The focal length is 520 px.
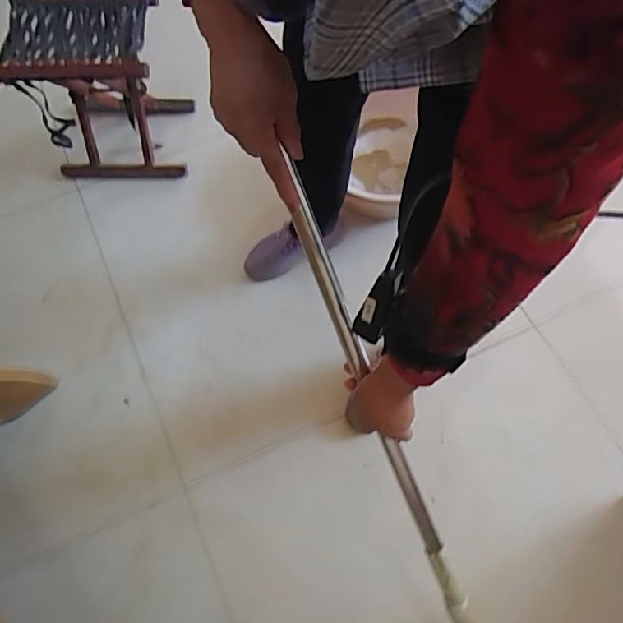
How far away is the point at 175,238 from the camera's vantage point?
1.260 m

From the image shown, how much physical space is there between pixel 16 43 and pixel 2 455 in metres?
0.872

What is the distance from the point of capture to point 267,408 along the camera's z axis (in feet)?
3.555

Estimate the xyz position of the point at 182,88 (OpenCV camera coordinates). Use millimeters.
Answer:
(-353, -610, 1430)

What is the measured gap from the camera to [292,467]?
40.90 inches

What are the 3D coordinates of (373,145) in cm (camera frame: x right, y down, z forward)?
(15.4, -41.0, 129.8)

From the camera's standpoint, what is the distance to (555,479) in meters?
0.997

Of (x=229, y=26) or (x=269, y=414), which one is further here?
(x=269, y=414)

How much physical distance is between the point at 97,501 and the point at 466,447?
0.741m

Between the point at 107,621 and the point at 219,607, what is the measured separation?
194 millimetres

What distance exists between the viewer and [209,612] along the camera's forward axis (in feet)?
2.995

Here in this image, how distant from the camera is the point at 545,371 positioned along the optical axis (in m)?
1.051

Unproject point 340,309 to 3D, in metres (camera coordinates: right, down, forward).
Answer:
(0.030, -0.002, 0.541)

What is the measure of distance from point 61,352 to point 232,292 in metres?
0.398

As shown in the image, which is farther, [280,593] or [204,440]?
[204,440]

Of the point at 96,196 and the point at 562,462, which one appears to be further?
the point at 96,196

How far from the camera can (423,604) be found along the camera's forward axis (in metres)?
0.927

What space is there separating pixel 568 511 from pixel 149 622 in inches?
31.23

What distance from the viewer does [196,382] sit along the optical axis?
1.109 metres

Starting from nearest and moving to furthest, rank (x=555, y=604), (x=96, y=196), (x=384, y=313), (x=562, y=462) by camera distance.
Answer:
1. (x=384, y=313)
2. (x=555, y=604)
3. (x=562, y=462)
4. (x=96, y=196)

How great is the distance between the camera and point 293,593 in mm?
955

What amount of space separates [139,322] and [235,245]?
11.22 inches

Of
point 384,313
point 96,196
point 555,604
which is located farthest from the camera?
point 96,196
